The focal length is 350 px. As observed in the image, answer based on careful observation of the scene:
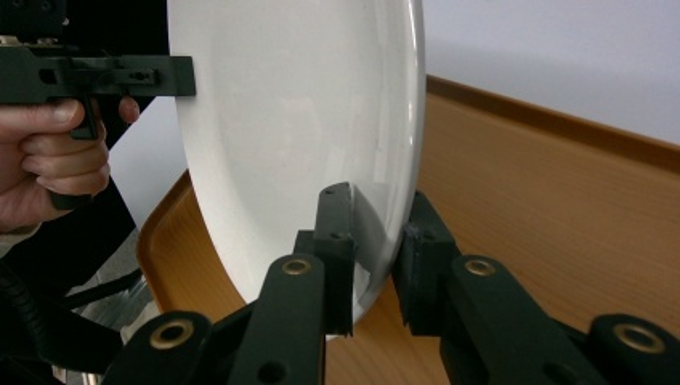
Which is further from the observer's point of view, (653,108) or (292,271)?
(653,108)

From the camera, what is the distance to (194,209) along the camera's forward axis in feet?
1.09

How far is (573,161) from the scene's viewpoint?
18.6 cm

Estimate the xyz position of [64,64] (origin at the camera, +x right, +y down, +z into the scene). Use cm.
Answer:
(-14.7, -6.8, 18.6)

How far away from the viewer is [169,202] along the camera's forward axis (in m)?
0.35

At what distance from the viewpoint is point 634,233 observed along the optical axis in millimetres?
158

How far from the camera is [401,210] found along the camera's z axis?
3.08 inches

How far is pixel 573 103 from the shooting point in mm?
204

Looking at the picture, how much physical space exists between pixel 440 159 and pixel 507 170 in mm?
42

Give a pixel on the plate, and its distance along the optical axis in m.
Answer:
(297,137), 0.153 m

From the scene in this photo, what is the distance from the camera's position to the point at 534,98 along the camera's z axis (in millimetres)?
218

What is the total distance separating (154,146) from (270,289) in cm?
44.7

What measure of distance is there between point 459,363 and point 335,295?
0.03 metres

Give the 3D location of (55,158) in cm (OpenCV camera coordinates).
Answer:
(-18.5, -2.2, 22.5)

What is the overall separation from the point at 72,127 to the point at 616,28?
340mm

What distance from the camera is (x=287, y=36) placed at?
0.14 m

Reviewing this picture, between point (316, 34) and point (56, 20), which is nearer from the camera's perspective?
point (316, 34)

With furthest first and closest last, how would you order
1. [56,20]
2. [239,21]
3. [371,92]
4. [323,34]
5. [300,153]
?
1. [56,20]
2. [239,21]
3. [300,153]
4. [323,34]
5. [371,92]
